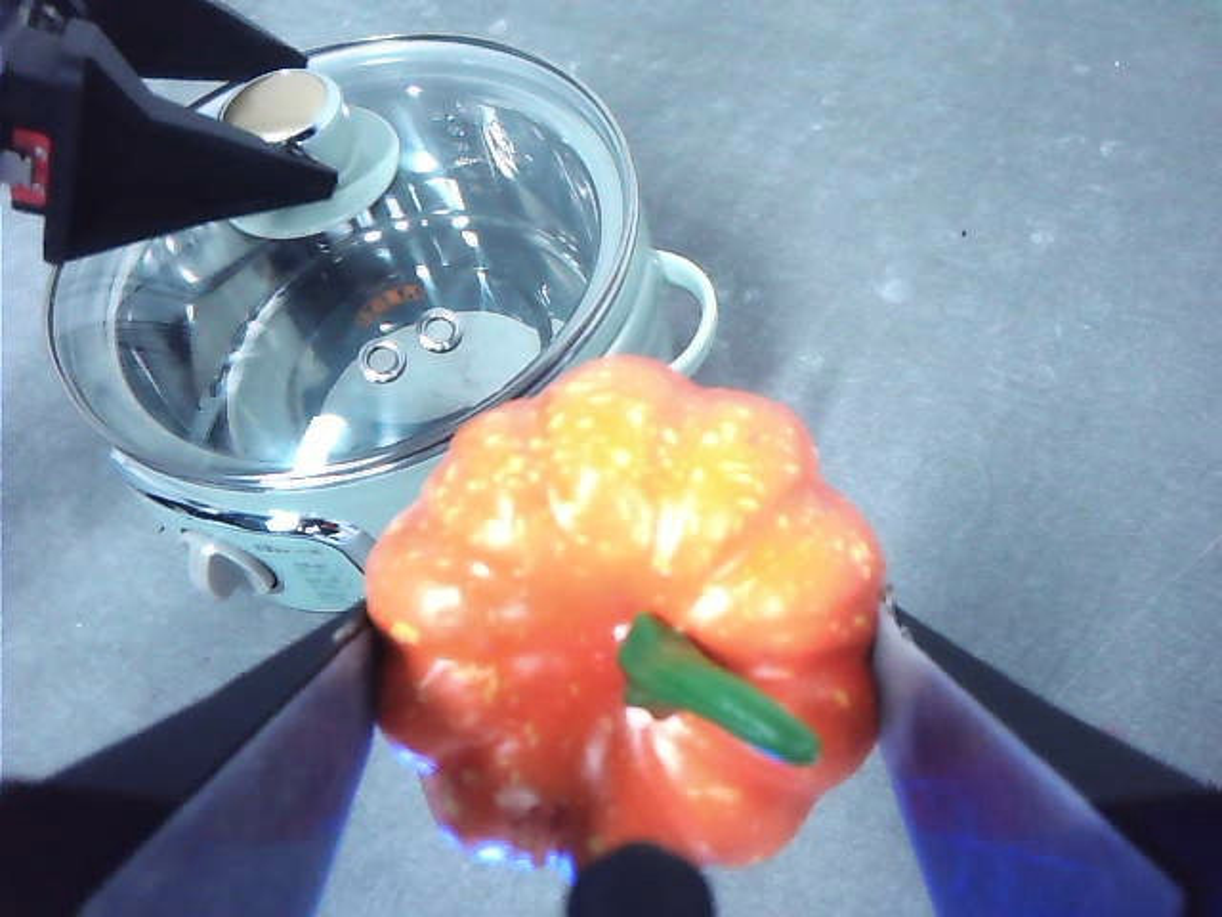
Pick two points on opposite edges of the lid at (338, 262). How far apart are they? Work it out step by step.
True span ≈ 23.8 cm
Edges: (90, 415), (599, 103)
Span in pixels = √((599 - 90)² + (415 - 103)²) = 597 px
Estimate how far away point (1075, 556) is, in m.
0.383
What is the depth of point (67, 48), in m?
0.237
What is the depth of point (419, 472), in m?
0.296
